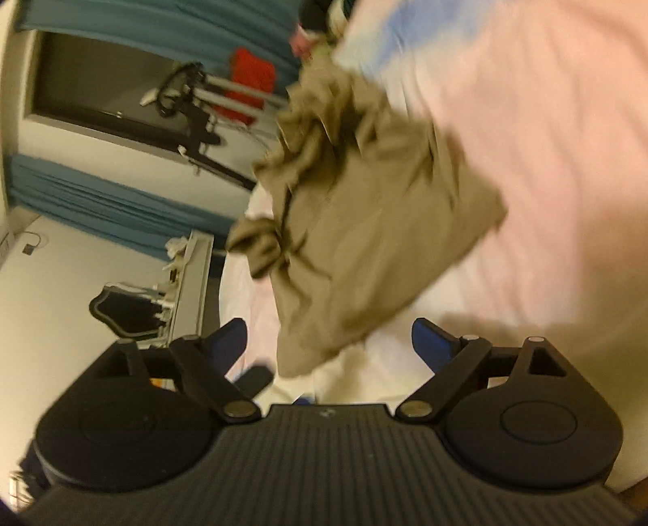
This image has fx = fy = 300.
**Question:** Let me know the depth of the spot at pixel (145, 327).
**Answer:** ~1.47 m.

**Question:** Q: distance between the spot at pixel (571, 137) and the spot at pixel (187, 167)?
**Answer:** ~1.94 m.

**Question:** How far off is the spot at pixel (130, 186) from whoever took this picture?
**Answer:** ~1.66 m.

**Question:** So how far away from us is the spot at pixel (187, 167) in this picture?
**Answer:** ~1.69 m.

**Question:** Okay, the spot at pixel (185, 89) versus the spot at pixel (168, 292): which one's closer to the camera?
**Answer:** The spot at pixel (185, 89).

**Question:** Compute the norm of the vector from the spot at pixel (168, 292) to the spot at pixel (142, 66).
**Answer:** ~1.40 m.

